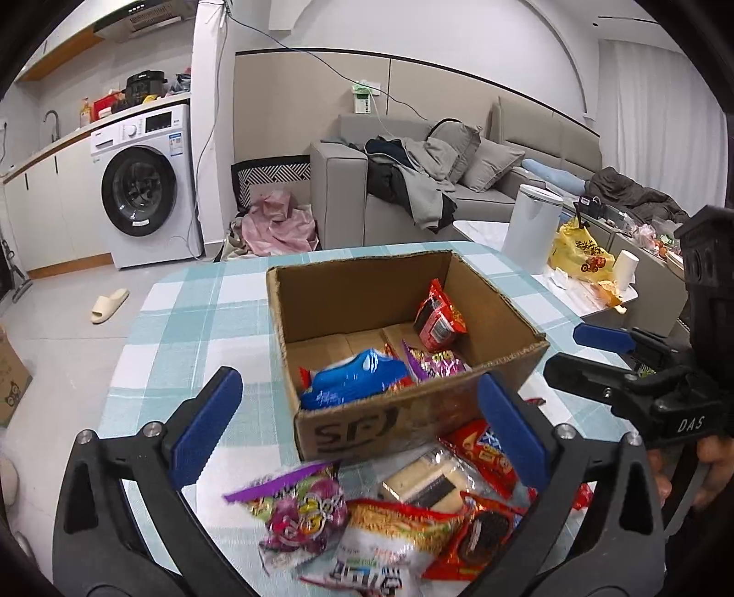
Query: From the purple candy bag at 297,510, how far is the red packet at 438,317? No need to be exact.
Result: About 22 cm apart.
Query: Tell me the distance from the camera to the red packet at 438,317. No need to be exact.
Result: The depth is 28 cm.
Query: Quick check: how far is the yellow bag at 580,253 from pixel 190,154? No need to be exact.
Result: I'd say 169 cm.
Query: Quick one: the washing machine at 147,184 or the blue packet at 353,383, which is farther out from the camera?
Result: That's the washing machine.
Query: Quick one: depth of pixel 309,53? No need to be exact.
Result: I'd say 136 cm.
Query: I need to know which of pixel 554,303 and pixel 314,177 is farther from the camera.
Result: Pixel 314,177, it's more distant.
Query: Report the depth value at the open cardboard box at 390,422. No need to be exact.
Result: Roughly 17 cm from the viewpoint.
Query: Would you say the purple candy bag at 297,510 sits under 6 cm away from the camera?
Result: no
